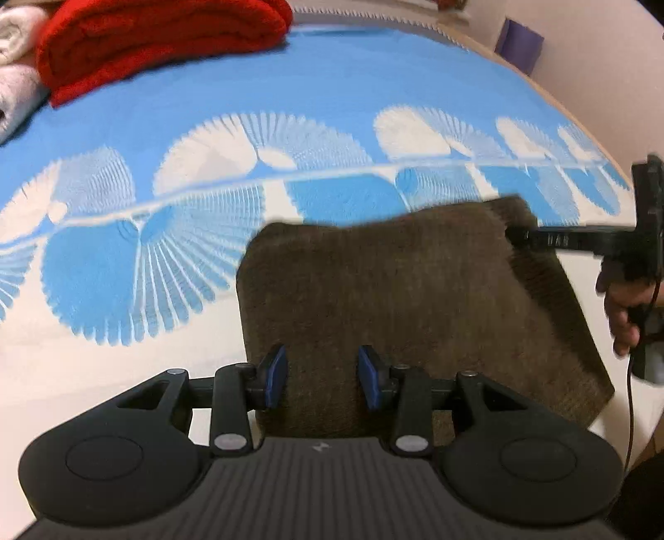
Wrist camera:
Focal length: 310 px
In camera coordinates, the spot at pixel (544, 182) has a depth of 17.9 in.
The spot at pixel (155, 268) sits 11.2 in from the camera.
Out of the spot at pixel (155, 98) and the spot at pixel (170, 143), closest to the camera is the spot at pixel (170, 143).
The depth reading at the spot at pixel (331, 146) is 16.1 in.
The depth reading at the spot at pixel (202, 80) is 19.3 in.
